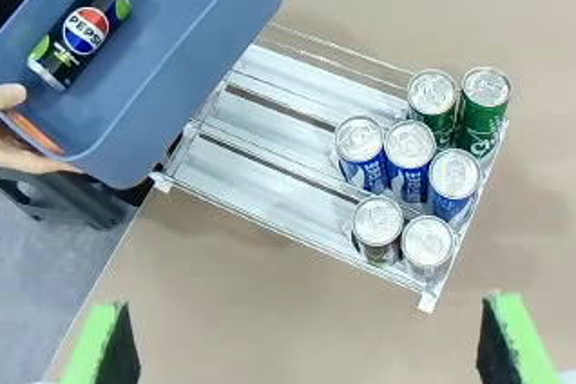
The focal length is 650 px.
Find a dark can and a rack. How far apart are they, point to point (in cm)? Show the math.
Dark can: at (484, 95), depth ≈ 65.0 cm
Rack: at (256, 149), depth ≈ 82.0 cm
Difference across the image ≈ 25.5 cm
Depth difference = 82.0 - 65.0 = 17.0 cm
Distance = √(difference across the image² + depth difference²) = √(25.5² + 17.0²) = 30.6 cm
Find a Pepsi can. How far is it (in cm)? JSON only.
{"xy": [75, 38], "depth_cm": 61.7}
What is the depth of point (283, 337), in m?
0.72
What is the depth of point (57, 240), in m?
1.78
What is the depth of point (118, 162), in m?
0.56
